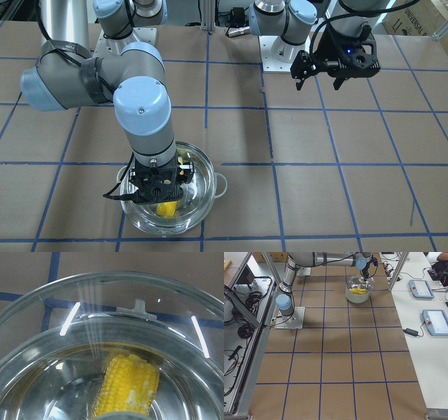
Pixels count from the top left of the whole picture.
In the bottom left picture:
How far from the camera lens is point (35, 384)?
25.9 centimetres

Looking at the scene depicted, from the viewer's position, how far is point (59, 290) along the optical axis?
0.622 feet

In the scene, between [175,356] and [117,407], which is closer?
[175,356]

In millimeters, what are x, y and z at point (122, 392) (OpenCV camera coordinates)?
(9, 51, 251)

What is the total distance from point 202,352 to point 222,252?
18.8 cm

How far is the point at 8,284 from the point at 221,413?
0.272m

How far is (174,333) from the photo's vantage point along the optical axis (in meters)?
0.222

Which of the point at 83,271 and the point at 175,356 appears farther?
the point at 83,271

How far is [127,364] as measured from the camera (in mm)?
256

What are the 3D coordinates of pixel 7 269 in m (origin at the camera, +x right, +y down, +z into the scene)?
(-0.127, -0.081, 0.337)

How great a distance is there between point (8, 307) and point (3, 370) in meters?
0.049

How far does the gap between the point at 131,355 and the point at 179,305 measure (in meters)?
0.129

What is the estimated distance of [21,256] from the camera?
0.338 metres

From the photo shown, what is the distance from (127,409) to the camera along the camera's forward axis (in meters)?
0.249

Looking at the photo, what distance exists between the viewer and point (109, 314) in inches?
8.81

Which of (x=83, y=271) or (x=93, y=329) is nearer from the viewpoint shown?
(x=93, y=329)

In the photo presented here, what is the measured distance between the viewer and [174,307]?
0.350 m
